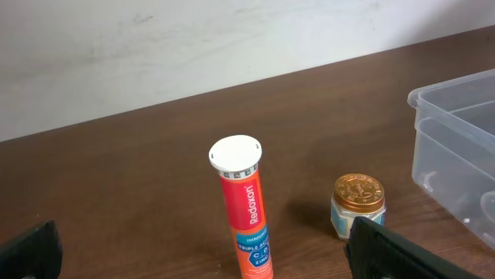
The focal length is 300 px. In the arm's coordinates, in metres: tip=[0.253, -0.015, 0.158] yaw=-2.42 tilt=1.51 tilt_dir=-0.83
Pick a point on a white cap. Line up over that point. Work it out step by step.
White cap: pixel (236, 151)
Spot straight below the gripper: below the image
Gap right in the image ≈ 0.012 m
Gap up in the image ≈ 0.086 m
Image right, in the arm's axes = (cos(yaw), sin(yaw)) = (cos(-2.42), sin(-2.42)) = (-0.751, -0.661)
Image up, in the arm's axes = (-sin(yaw), cos(yaw)) = (0.661, -0.751)
Move = gap right × image right + gap up × image up = 0.012 × (-0.751, -0.661) + 0.086 × (0.661, -0.751) = (0.048, -0.073) m
New position = tip + move = (0.253, -0.015) + (0.048, -0.073) = (0.301, -0.088) m
Length of the move = √(0.048² + (-0.073)²) = 0.087 m
Lined up to begin with (within 0.02 m)? 0.087 ≥ 0.02, so no
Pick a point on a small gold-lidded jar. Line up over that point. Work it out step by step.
Small gold-lidded jar: pixel (357, 200)
Spot straight below the gripper: below the image
Gap right in the image ≈ 0.101 m
Gap up in the image ≈ 0.115 m
Image right, in the arm's axes = (cos(yaw), sin(yaw)) = (cos(-2.42), sin(-2.42)) = (-0.751, -0.661)
Image up, in the arm's axes = (-sin(yaw), cos(yaw)) = (0.661, -0.751)
Move = gap right × image right + gap up × image up = 0.101 × (-0.751, -0.661) + 0.115 × (0.661, -0.751) = (0.000, -0.153) m
New position = tip + move = (0.253, -0.015) + (0.000, -0.153) = (0.253, -0.168) m
Length of the move = √(0.000² + (-0.153)²) = 0.153 m
Lined up to begin with (within 0.02 m)? 0.153 ≥ 0.02, so no
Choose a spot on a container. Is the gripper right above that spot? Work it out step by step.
Container: pixel (456, 168)
Spot straight below the gripper: below the image
Gap right in the image ≈ 0.194 m
Gap up in the image ≈ 0.139 m
Image right, in the arm's axes = (cos(yaw), sin(yaw)) = (cos(-2.42), sin(-2.42)) = (-0.751, -0.661)
Image up, in the arm's axes = (-sin(yaw), cos(yaw)) = (0.661, -0.751)
Move = gap right × image right + gap up × image up = 0.194 × (-0.751, -0.661) + 0.139 × (0.661, -0.751) = (-0.054, -0.233) m
New position = tip + move = (0.253, -0.015) + (-0.054, -0.233) = (0.199, -0.248) m
Length of the move = √((-0.054)² + (-0.233)²) = 0.239 m
Lined up (within 0.02 m)? 0.239 ≥ 0.02, so no
